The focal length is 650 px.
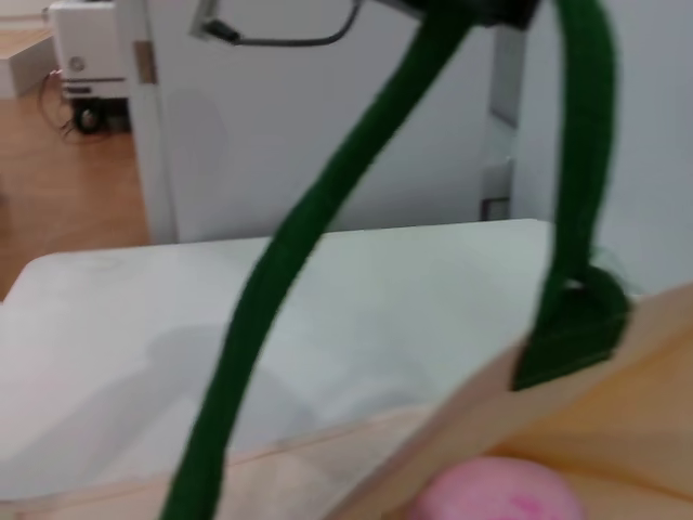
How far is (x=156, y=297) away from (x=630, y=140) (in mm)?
462

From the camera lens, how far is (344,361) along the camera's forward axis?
1.697ft

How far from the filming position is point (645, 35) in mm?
574

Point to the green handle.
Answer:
(292, 249)

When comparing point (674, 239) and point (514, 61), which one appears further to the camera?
point (514, 61)

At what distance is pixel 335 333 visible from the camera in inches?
21.93

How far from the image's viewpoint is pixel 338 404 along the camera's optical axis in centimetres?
46.7

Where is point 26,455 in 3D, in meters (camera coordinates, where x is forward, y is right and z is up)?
(0.416, -0.205, -0.122)

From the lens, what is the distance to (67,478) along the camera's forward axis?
39.7cm

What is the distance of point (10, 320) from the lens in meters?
0.57

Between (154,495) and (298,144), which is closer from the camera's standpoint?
(154,495)

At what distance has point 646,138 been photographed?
0.58 metres

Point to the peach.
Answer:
(499,493)

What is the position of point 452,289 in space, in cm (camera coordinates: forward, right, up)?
(62.7, 9.4, -2.7)

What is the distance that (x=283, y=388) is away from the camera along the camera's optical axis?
19.21 inches

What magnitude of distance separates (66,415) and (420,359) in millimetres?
259

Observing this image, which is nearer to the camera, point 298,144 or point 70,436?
point 70,436

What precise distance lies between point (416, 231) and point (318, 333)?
0.24 metres

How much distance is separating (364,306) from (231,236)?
0.24 metres
